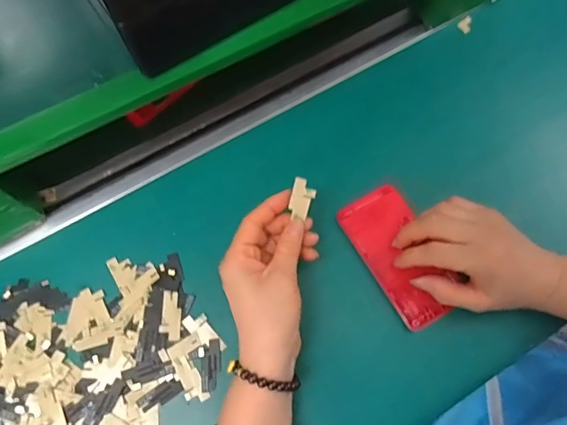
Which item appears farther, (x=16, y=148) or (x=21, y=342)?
(x=21, y=342)

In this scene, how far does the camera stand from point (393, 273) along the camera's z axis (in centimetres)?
37.5

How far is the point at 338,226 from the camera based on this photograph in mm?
396

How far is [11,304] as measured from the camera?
38.0 cm

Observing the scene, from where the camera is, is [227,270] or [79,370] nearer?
[227,270]

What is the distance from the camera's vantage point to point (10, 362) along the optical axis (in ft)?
1.187

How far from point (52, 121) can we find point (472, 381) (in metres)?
0.388

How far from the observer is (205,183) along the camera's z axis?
415mm

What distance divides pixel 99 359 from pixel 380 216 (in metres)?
0.265

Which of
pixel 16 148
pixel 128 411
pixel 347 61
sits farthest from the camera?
pixel 347 61

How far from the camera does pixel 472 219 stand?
1.115 ft

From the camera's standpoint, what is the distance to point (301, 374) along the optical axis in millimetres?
356

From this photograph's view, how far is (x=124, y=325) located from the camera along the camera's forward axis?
1.219 feet

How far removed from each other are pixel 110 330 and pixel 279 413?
158mm

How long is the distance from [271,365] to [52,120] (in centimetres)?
23.0

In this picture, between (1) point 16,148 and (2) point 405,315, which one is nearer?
(1) point 16,148

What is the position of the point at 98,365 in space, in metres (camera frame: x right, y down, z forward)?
(-0.149, 0.123, 0.360)

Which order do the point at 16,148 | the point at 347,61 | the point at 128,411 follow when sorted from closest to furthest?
the point at 16,148 → the point at 128,411 → the point at 347,61

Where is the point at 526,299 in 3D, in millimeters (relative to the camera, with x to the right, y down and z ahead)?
(191, 68, 340)

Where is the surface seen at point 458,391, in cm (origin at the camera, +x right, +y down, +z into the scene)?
(14.8, 15.1, 36.7)

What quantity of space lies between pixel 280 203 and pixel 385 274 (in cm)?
11.2

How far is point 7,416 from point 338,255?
0.290m

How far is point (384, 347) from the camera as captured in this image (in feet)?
1.200
